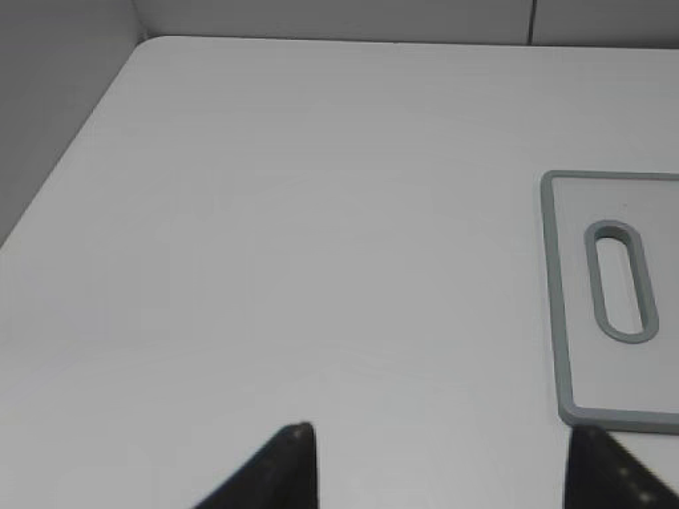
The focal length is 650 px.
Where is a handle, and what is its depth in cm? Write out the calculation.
Pixel: (606, 229)
Edges: (591, 288), (648, 275)
Size in the image = sqrt((648 - 591)**2 + (288 - 275)**2) = 58 px
Actual size ~ 4.1 cm
Depth = focal length * actual size / size in the image = 650 * 4.1 / 58 = 45.9 cm
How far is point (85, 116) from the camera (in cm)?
57.4
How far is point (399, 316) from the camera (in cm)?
43.2
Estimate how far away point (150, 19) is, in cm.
65.5
